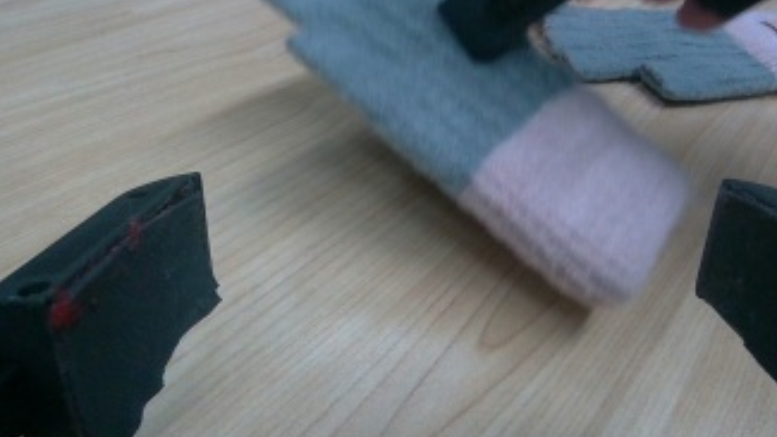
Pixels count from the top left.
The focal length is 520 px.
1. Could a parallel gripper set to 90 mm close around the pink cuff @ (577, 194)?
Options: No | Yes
Yes
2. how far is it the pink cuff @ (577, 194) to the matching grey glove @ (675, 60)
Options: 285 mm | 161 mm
161 mm
